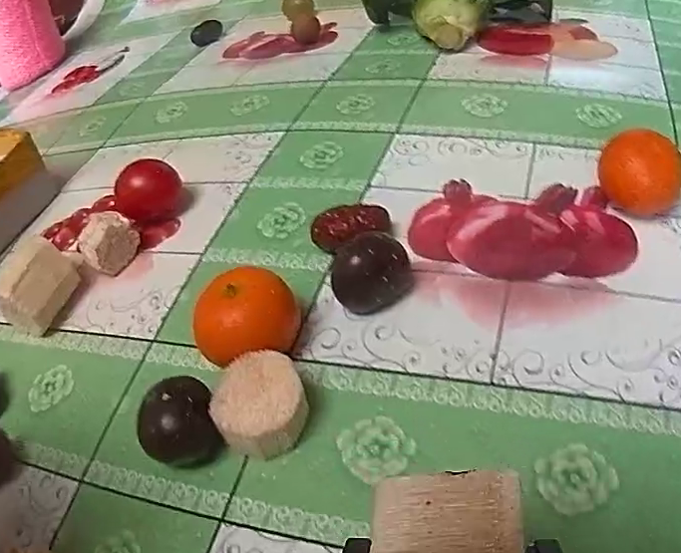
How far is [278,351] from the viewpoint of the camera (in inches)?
7.60

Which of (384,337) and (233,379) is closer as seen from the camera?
(233,379)

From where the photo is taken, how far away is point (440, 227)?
238mm

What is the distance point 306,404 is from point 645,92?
25.4 cm

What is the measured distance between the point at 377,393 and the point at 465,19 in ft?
0.864

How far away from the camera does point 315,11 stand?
474 millimetres

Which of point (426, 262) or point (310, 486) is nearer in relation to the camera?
point (310, 486)

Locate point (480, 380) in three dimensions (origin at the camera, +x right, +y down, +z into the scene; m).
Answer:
(0.042, 0.031, 0.181)

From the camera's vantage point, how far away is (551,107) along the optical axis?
294mm

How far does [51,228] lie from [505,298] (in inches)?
9.36

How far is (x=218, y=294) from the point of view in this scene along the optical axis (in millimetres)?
194

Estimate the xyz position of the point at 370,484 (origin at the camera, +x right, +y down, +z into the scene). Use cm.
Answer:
(0.8, 5.7, 16.3)

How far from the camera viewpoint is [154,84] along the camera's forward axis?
1.387ft

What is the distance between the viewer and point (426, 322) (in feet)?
0.665

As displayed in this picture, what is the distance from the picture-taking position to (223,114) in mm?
351

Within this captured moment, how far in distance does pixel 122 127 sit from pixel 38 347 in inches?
7.43

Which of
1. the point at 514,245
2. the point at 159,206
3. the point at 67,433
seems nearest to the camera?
the point at 67,433

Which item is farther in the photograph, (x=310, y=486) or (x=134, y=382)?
(x=134, y=382)

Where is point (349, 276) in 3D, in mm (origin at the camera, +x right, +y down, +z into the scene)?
(3, 0, 202)

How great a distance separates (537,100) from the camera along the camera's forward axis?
30.1 cm

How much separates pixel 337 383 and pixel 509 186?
11.6cm

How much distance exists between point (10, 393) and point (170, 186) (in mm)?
112

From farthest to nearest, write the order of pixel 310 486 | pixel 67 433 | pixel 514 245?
pixel 514 245 → pixel 67 433 → pixel 310 486
